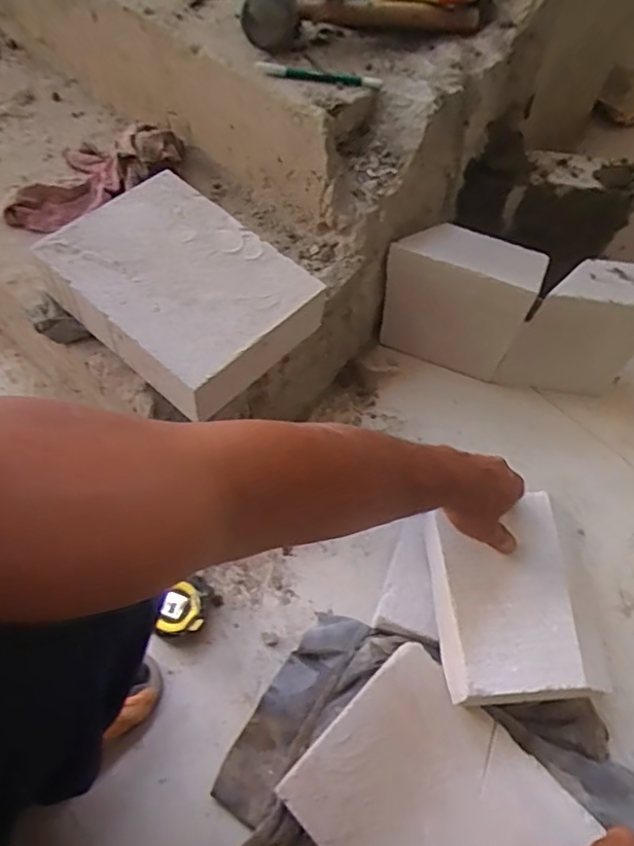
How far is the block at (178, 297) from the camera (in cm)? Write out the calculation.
Opposite edges: (94, 209), (273, 367)
Real span ~ 27.5 cm
Span in the image = sqrt((273 - 94)**2 + (367 - 209)**2) = 239 px
Focal length ~ 590 px
Depth = focal length * real span / span in the image = 590 * 27.5 / 239 = 67.9 cm
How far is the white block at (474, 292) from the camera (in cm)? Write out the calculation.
Opposite edges: (387, 257), (532, 306)
Real span ~ 22.3 cm
Span in the image = sqrt((532 - 387)**2 + (306 - 257)**2) = 153 px
Depth = focal length * real span / span in the image = 590 * 22.3 / 153 = 86.0 cm
